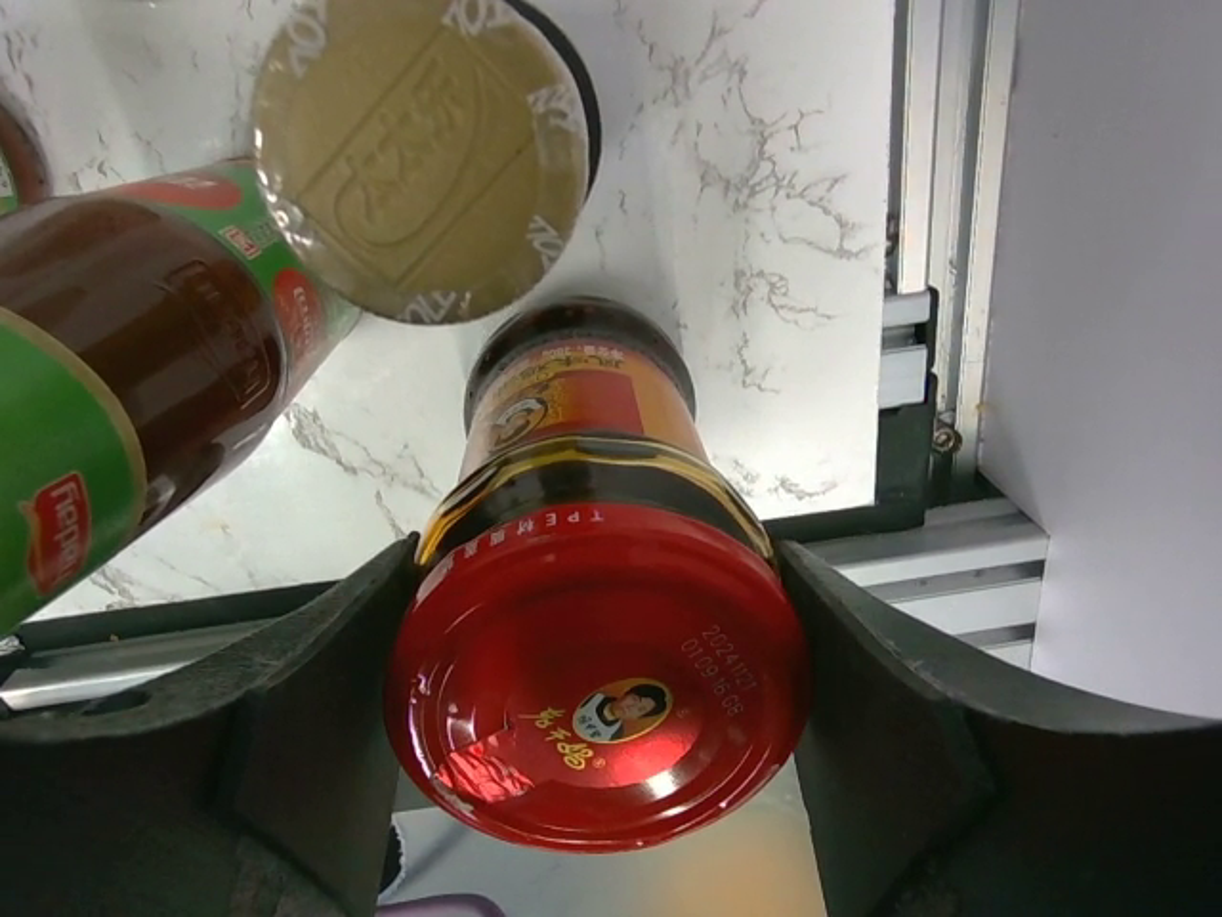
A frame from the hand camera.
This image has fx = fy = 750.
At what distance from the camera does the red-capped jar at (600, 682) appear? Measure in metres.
approximately 0.107 metres
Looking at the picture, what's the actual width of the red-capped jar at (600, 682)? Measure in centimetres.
approximately 6.2 centimetres
